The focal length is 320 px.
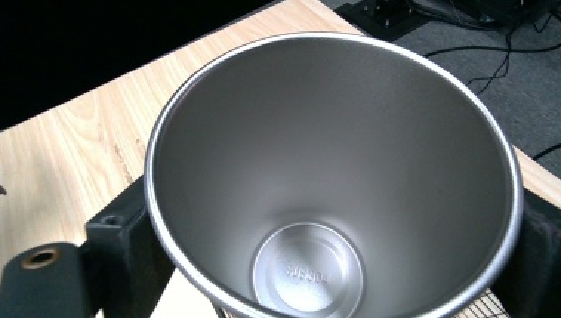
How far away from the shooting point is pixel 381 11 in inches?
53.48

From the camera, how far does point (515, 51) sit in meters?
1.276

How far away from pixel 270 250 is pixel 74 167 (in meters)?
0.319

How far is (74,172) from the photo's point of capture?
1.154 feet

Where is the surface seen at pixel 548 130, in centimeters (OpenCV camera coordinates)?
(91.6, -9.6, 107.1)

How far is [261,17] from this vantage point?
0.463m

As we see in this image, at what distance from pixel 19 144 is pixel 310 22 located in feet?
1.292

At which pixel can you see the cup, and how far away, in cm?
(329, 190), 12.4 cm

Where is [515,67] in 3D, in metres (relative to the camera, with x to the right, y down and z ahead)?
(0.928, -0.362, 1.233)

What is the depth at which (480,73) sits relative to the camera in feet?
4.048

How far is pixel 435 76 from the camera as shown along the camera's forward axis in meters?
0.081

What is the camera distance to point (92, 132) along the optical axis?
37.9 cm

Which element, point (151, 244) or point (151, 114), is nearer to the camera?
point (151, 244)

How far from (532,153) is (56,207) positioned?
127.3 centimetres

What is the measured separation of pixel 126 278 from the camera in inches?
2.62

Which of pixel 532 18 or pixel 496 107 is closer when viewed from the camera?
pixel 496 107

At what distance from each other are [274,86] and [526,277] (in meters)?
0.075
